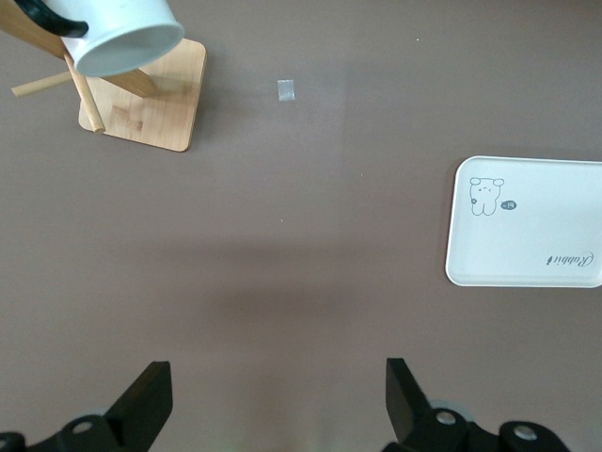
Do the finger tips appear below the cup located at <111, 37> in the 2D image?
yes
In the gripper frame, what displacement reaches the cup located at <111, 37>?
left by 0.132m, up by 0.195m, forward by 0.120m
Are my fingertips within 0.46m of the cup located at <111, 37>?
yes
